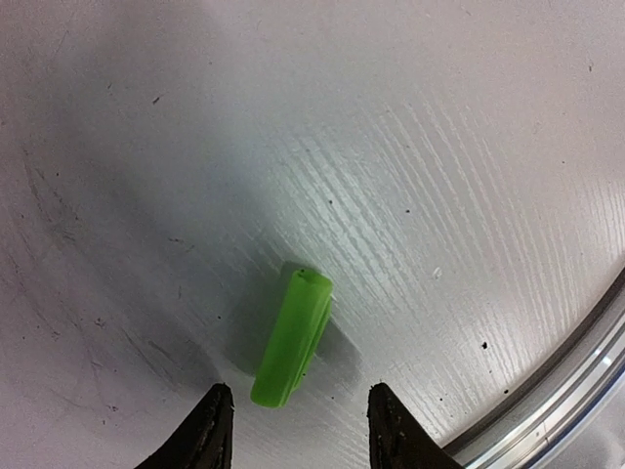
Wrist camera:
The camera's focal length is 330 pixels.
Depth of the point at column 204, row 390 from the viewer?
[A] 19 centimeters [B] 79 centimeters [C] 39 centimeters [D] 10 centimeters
[D] 10 centimeters
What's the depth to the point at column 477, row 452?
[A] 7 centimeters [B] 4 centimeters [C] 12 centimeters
[C] 12 centimeters
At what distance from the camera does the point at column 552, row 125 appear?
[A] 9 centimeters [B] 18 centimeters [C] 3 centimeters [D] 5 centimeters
[A] 9 centimeters
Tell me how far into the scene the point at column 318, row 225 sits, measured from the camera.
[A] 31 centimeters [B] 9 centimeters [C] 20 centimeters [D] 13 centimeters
[B] 9 centimeters
